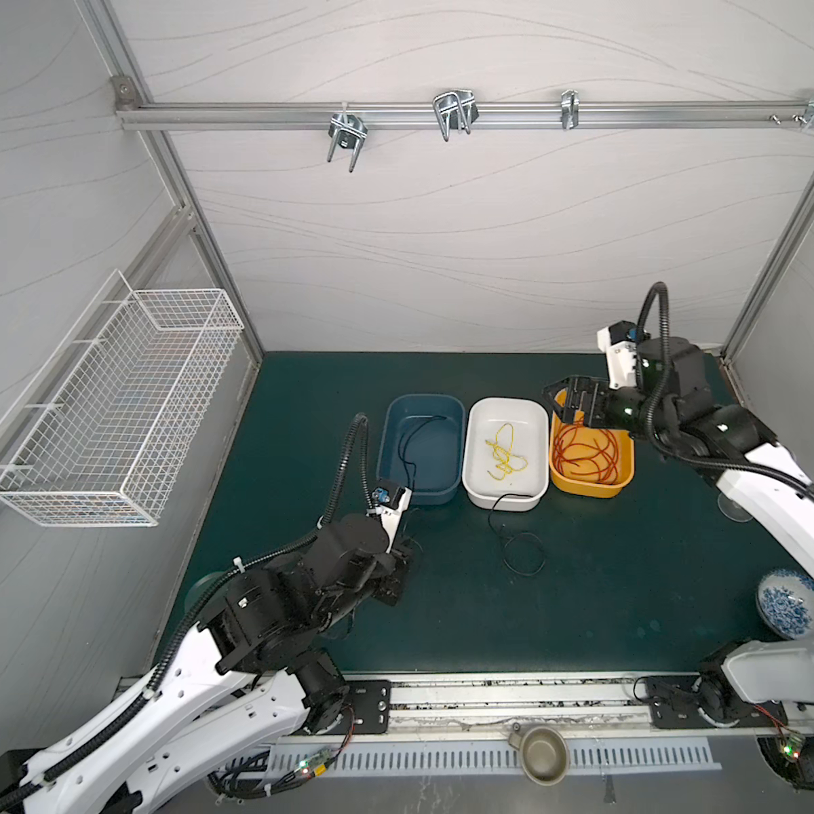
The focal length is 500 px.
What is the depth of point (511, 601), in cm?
86.5
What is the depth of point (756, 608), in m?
0.817
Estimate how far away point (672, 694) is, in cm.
75.5
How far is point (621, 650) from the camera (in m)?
0.803
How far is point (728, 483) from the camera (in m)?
0.515
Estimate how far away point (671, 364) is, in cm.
54.2
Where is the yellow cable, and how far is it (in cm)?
(502, 447), 102.3 cm
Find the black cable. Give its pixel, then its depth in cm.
(436, 416), 110.0 cm
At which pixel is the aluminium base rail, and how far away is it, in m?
(616, 706), 0.761 m
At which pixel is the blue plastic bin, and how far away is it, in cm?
(437, 422), 109.8 cm
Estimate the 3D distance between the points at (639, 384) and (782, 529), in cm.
20.4
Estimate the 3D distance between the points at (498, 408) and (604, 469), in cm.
25.1
